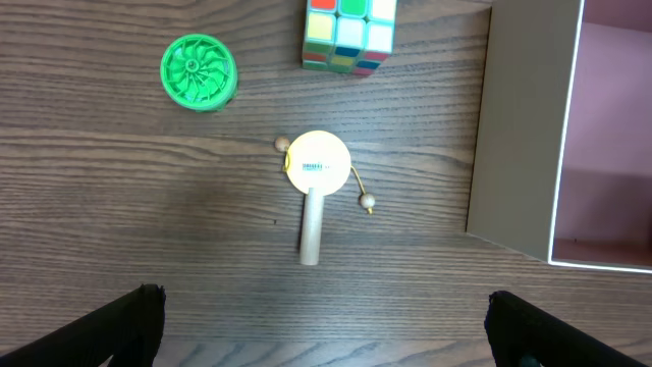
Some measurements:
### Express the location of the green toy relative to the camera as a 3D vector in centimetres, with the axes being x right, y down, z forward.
(-8.9, -8.4, 22.6)

